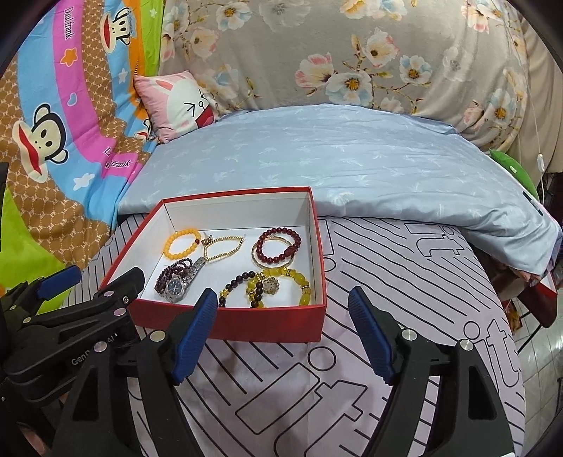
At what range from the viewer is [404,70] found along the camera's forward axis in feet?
2.151

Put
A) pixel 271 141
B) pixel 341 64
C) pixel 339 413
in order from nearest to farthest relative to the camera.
pixel 339 413 < pixel 271 141 < pixel 341 64

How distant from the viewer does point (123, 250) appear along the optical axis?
0.704 ft

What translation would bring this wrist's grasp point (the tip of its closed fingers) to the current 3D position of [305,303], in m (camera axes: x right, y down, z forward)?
(0.022, 0.032, 0.089)

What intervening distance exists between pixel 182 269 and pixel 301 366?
6.96 inches

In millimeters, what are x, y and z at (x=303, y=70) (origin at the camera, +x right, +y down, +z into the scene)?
(96, -754, 777)

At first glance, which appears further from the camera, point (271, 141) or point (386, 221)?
point (271, 141)

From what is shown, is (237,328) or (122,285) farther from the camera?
(237,328)

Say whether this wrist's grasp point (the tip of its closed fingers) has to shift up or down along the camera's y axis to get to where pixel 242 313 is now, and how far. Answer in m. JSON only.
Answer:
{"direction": "down", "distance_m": 0.020}

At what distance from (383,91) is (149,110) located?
41.10 inches

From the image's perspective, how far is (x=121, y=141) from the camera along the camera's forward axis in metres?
0.524

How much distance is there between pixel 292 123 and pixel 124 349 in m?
0.816

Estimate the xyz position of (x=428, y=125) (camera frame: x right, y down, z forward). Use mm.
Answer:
(695, -532, 770)

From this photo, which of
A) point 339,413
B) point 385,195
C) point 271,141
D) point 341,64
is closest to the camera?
point 339,413

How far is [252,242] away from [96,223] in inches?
14.43

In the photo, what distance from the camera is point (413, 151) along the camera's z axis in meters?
0.501

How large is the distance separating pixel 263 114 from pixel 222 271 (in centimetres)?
85.2

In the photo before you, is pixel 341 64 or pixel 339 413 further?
pixel 341 64

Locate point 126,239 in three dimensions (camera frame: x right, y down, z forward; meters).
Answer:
(-0.294, 0.006, 0.334)

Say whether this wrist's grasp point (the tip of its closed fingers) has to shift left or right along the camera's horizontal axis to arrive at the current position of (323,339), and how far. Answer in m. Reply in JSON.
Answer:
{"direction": "right", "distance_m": 0.038}

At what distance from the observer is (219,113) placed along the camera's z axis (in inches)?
38.14

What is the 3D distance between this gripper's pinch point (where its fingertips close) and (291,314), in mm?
32

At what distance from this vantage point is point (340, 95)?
85.1cm

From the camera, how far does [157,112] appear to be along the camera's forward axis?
0.669 m

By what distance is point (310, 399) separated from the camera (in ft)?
0.478

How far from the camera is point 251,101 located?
923 millimetres

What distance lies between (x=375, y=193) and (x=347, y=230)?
0.082m
